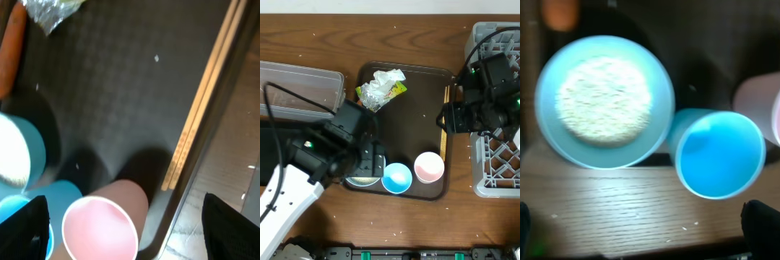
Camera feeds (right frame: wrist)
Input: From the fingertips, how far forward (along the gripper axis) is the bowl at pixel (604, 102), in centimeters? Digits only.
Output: 16.0
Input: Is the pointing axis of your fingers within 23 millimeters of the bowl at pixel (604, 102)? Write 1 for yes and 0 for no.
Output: 0
